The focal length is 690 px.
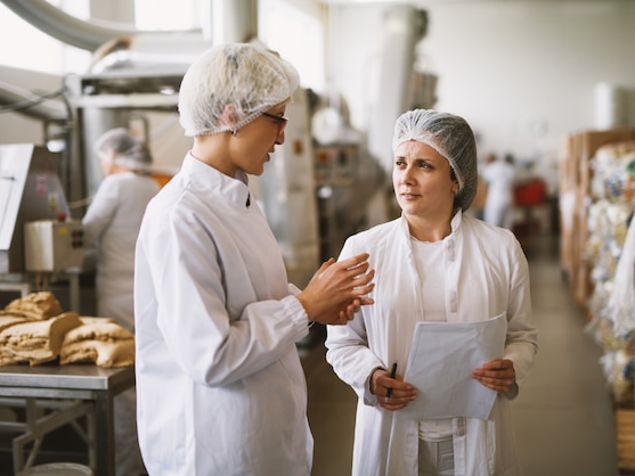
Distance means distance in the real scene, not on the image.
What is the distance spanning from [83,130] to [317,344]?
179 cm

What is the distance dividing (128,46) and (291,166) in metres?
1.36

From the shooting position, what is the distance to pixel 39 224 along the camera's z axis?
108 inches

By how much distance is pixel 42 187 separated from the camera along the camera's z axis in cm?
289

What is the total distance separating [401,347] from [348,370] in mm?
140

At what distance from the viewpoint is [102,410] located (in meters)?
2.08

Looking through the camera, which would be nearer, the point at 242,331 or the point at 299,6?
the point at 242,331

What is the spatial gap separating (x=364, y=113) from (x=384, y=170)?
2.32 m

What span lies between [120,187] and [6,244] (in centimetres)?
76

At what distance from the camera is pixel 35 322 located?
2.37 m

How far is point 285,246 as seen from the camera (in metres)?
4.89

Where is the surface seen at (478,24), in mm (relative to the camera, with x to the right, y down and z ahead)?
(3072, -4084, 13095)

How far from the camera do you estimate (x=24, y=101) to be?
11.4ft

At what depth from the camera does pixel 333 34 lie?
1231 cm

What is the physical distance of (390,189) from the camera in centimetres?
584

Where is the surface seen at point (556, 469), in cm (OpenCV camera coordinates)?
(108, 104, 307)

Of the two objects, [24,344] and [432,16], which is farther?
[432,16]

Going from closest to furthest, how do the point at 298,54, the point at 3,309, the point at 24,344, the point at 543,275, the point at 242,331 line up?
the point at 242,331
the point at 24,344
the point at 3,309
the point at 543,275
the point at 298,54

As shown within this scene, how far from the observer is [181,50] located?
154 inches

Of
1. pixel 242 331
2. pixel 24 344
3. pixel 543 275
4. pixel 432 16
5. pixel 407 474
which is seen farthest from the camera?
pixel 432 16

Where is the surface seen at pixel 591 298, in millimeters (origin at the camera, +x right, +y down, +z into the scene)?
(2230, 497, 5568)

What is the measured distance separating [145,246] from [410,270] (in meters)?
0.62

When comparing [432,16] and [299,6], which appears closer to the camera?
[299,6]
